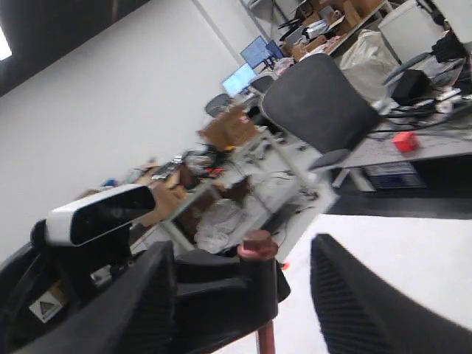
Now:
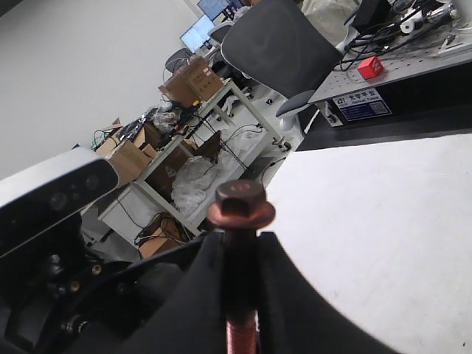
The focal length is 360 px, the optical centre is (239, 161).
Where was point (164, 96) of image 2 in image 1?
[201, 140]
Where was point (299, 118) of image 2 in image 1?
[328, 171]
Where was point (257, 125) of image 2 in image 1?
[287, 172]
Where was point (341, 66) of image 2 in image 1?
[377, 134]
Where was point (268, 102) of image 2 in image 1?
[300, 149]
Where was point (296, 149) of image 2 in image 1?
[325, 211]
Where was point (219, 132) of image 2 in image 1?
[248, 177]
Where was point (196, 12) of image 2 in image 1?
[238, 61]
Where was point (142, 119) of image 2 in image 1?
[176, 161]
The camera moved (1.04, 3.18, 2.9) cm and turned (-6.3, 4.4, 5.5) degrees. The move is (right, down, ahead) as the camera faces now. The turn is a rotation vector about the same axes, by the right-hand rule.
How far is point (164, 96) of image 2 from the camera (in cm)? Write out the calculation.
Match in image 1: (201, 140)
Lens distortion: small
With the camera's turn undone = (201, 140) rotated by (6.3, -4.4, -5.5) degrees = (168, 105)
Disparity in y = 105 − 96 = 9 px, too small to triangulate
Depth by eye ≈ 230.1 cm
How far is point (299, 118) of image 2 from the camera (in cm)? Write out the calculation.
Match in image 1: (328, 171)
Lens distortion: small
With the camera's turn undone = (328, 171) rotated by (6.3, -4.4, -5.5) degrees = (298, 124)
Disparity in y = 124 − 118 = 6 px, too small to triangulate
Depth by eye ≈ 131.0 cm
